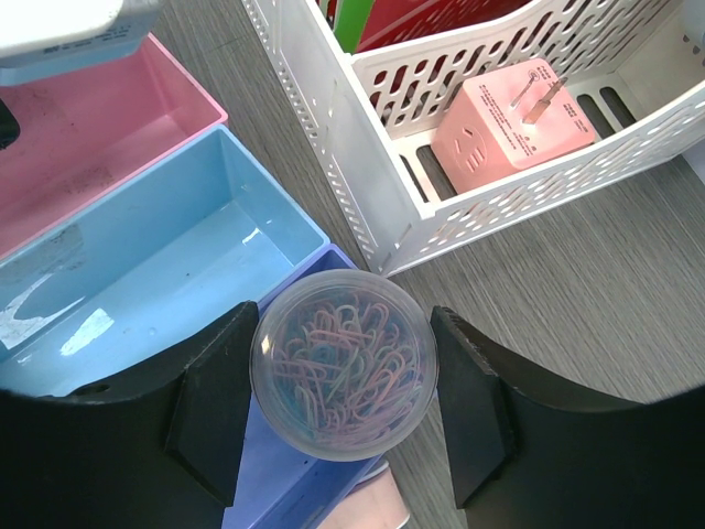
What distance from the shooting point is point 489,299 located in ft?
0.868

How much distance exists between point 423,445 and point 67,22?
8.96 inches

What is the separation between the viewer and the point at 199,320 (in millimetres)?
234

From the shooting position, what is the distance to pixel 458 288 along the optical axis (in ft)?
0.865

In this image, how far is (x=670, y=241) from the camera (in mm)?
299

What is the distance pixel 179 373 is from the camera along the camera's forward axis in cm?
8.5

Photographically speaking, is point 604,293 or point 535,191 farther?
point 604,293

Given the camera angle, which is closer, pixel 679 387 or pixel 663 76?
pixel 679 387

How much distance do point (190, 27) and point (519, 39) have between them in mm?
215

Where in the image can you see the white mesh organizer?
(331,132)

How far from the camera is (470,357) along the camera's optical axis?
0.328 feet

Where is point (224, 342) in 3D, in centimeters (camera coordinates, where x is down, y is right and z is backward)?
(1.9, -3.2, -10.6)

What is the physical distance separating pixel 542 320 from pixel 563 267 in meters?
0.041

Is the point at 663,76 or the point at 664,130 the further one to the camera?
the point at 663,76

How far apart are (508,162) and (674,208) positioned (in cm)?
17.5

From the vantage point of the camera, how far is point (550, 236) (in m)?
0.285

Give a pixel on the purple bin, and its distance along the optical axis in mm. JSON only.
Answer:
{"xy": [281, 489], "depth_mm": 213}

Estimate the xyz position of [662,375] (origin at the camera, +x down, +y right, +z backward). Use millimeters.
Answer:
(69, 192, -266)

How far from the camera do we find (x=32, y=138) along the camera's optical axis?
0.688 ft
